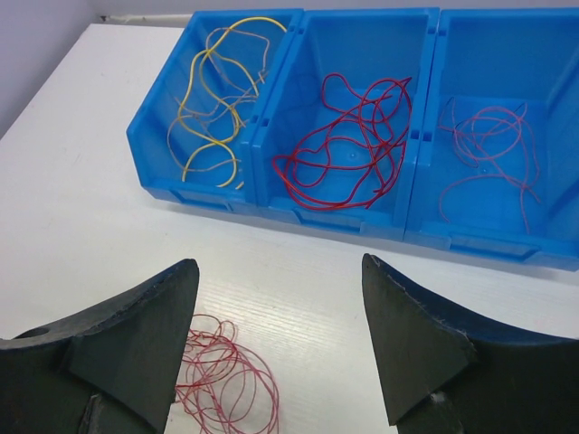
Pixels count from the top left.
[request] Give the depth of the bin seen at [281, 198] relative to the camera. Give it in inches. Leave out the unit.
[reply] 14.8
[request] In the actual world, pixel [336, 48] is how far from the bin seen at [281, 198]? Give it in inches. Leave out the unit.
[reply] 8.3
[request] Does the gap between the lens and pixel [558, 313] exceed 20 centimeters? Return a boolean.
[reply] true
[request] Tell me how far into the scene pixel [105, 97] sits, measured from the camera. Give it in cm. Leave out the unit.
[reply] 59.6
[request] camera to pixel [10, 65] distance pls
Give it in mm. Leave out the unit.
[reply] 616
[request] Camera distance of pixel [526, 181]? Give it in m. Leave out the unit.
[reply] 0.386
